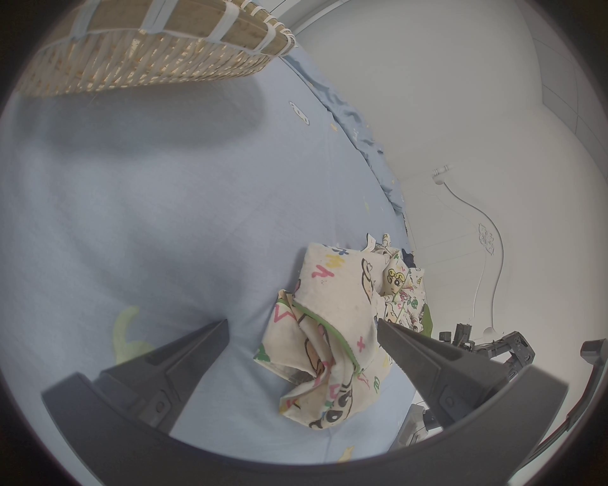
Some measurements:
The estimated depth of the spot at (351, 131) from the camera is 493 millimetres.
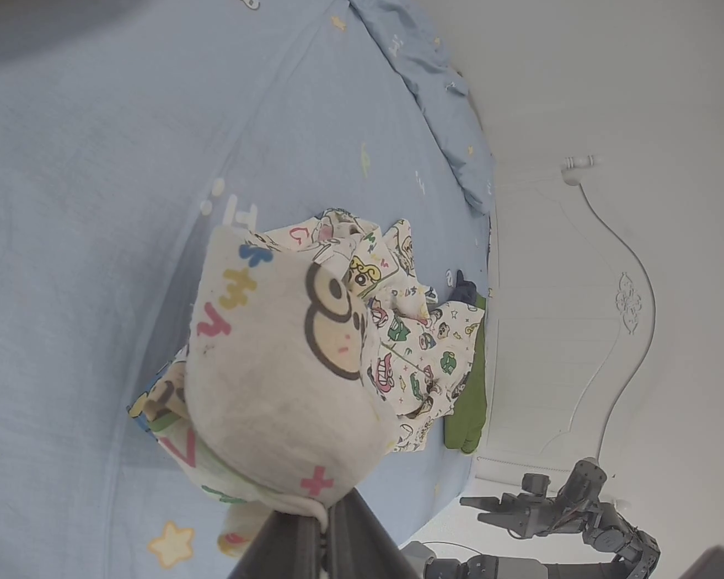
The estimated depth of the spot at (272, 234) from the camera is 221 millimetres.
